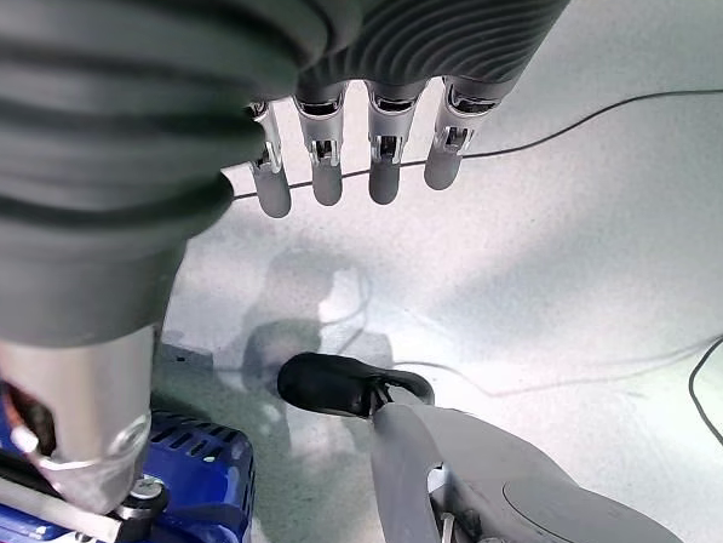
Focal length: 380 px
Seen from the camera, the spot at (600, 230) lies at a depth of 51.3cm.
The distance from the camera to the spot at (665, 359) is 50.4cm.
The spot at (600, 230) and the spot at (568, 227) sit about 4.2cm from each other.
The spot at (196, 539) appears at a camera distance of 12.6cm.
The spot at (568, 227) appears at a camera distance of 51.1cm.
The spot at (590, 196) sits 51.6cm from the camera.
